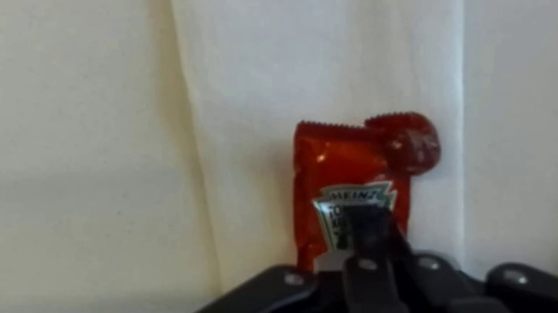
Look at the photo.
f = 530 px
Question: From this vantage point, how far off is pixel (515, 22)? Measure in centimetres. Tell me briefly.
Answer: That's 15.3 centimeters.

Question: Depth of the red sauce sachet @ (340, 154) from the viewer? Measure in centimetres. Tell me briefly.
Answer: Looks like 15.4 centimeters.

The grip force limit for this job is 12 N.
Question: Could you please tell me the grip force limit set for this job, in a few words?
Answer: 12 N

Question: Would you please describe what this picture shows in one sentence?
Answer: A black gripper is at a red Heinz sachet lying on a pale, cloth-like surface.

Question: How big is the depth gap between pixel (182, 22) and pixel (236, 311)? Measure in centimetres. Tell me briefly.
Answer: By about 4.7 centimeters.

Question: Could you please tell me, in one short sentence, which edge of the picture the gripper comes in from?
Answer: The gripper comes in from the bottom edge.

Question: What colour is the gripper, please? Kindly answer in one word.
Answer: Black

Question: From this vantage point, how far off is pixel (202, 301)? Measure in centimetres. Tell me briefly.
Answer: About 18.3 centimeters.

